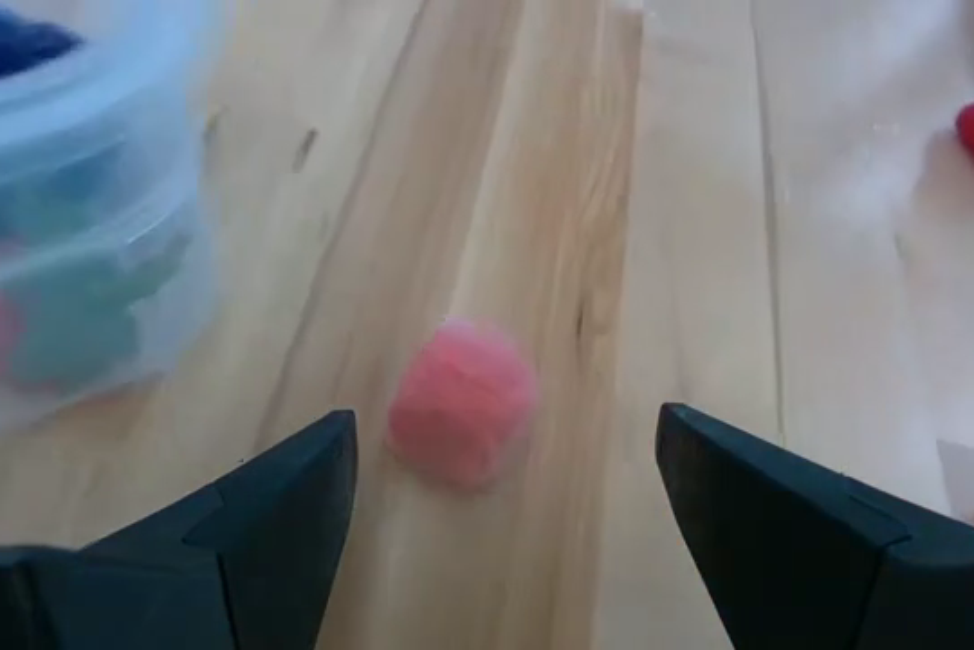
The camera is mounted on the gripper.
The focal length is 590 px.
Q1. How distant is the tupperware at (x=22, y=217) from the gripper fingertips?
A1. approximately 80 millimetres

